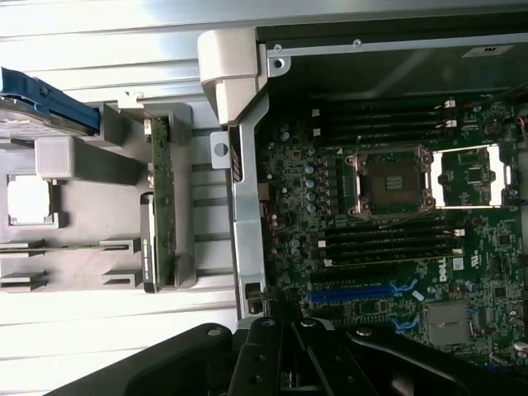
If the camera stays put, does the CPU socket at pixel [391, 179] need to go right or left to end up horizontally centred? Left
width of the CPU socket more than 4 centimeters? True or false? True
